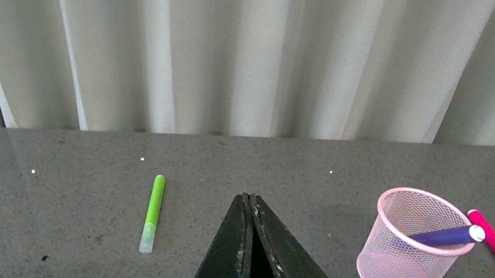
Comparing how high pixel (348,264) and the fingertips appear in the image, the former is lower.
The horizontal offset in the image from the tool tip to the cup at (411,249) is 17.8 cm to the right.
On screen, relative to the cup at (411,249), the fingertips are higher.
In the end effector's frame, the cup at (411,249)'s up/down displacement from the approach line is 18.7 cm down.
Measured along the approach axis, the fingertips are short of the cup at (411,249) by 15.2 cm.
